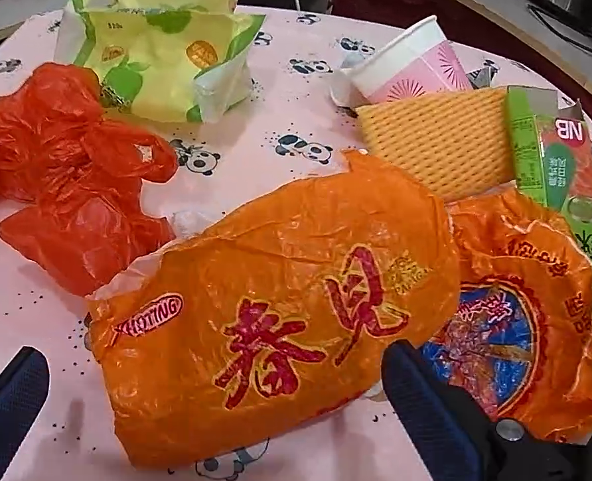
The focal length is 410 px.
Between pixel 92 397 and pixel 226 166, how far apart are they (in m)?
0.148

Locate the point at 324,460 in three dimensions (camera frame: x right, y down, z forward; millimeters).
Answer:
(15, 87, 146)

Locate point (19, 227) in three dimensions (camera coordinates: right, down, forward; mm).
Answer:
(-112, -5, 139)

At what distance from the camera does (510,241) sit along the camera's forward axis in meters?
0.164

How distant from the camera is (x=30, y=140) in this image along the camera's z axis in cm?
15.7

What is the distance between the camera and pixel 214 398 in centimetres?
12.0

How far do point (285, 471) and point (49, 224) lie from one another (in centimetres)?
13.6

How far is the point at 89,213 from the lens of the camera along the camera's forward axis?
5.70 inches

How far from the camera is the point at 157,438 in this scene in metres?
0.119

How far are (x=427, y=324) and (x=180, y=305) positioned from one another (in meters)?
0.091

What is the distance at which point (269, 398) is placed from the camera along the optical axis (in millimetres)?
125

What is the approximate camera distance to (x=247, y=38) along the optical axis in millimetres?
193

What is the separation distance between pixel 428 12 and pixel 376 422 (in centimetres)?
68.0

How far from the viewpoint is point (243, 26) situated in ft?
0.612

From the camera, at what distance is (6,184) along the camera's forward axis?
0.175 m

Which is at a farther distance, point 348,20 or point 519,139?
point 348,20

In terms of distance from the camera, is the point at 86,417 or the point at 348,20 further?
the point at 348,20

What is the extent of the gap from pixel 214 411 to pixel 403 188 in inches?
3.96

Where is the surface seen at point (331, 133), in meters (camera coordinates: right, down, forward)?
(0.026, -0.072, 0.272)

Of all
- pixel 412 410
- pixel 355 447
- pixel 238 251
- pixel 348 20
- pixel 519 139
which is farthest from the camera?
pixel 348 20

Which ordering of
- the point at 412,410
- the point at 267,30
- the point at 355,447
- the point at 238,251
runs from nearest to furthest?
the point at 412,410 → the point at 238,251 → the point at 355,447 → the point at 267,30

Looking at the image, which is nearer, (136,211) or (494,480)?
(494,480)

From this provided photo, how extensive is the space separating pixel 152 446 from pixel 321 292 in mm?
78
